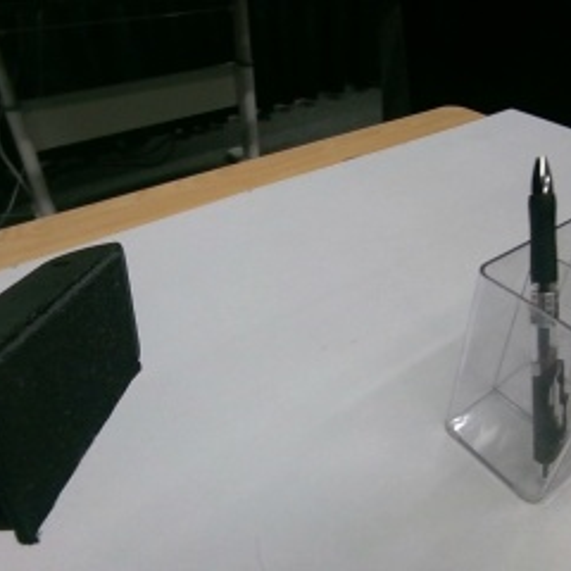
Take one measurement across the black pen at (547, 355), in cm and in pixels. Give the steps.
True size ≈ 13.2 cm
Opposite edges: (544, 158), (550, 464)
Apparent size = √((550 - 544)² + (464 - 158)²) = 306 px
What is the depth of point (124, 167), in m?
2.086
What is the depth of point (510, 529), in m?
0.231
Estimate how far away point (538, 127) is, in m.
0.629
